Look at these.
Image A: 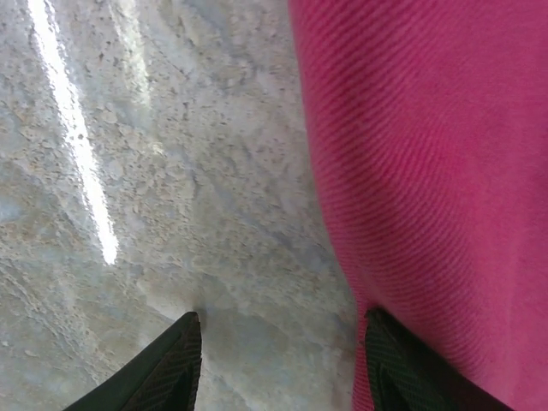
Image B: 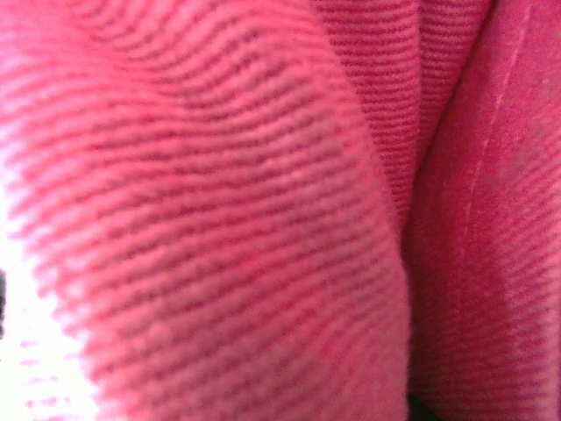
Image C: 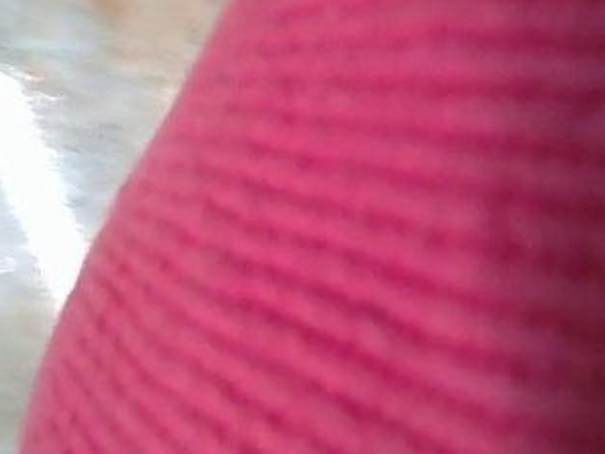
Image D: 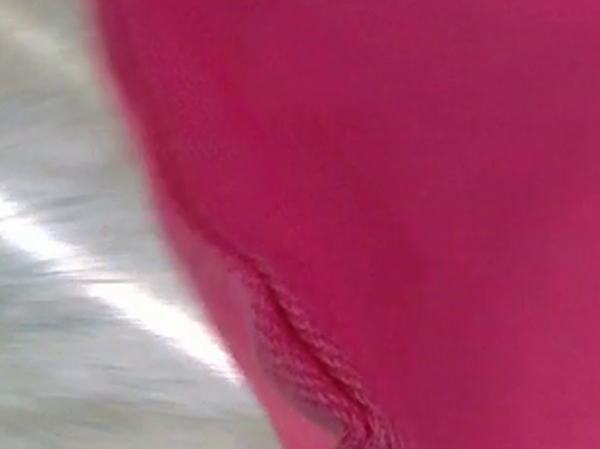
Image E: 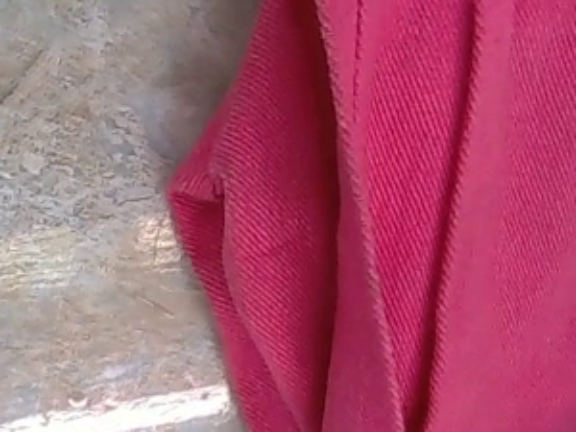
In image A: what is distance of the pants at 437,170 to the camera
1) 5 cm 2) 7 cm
2)
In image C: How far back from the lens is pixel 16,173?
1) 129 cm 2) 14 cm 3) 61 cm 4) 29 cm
2)
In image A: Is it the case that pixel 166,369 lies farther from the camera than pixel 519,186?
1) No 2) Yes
1)
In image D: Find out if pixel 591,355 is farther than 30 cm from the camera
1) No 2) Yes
1)
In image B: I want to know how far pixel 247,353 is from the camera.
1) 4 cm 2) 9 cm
1)
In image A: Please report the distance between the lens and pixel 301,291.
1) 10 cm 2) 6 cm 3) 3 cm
1)
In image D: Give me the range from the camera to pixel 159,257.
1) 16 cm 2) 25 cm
1)
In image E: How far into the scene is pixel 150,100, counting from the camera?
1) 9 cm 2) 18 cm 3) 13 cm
2)
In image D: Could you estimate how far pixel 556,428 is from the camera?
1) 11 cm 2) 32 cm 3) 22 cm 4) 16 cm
4)
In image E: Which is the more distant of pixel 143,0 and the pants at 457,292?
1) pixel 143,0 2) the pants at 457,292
2)
